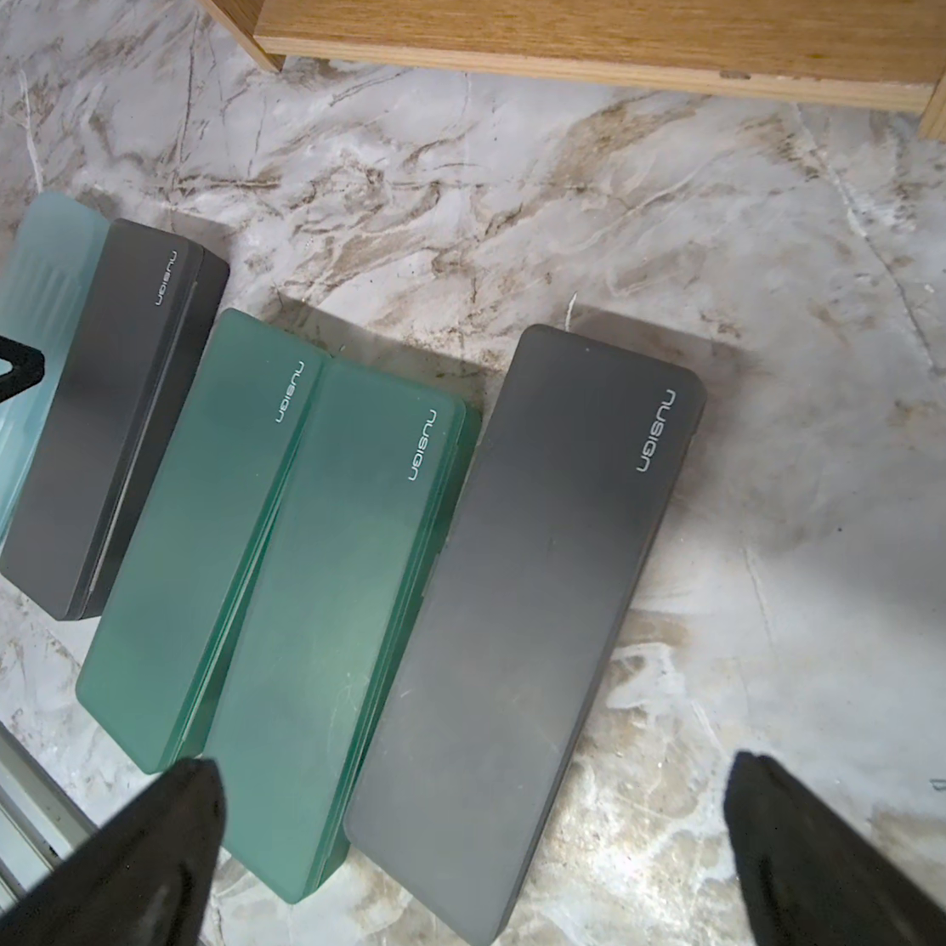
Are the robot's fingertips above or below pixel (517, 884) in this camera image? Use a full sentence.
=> In the camera image, the robot's fingertips are above pixel (517, 884).
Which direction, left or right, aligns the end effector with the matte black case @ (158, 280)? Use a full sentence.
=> With the gripper as reference, the matte black case @ (158, 280) sits to the left.
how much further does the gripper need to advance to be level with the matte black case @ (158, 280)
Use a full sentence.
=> Looking down the gripper's axis, the fingertips are behind the matte black case @ (158, 280) by 0.239 meters.
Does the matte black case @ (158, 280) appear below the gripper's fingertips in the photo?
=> No.
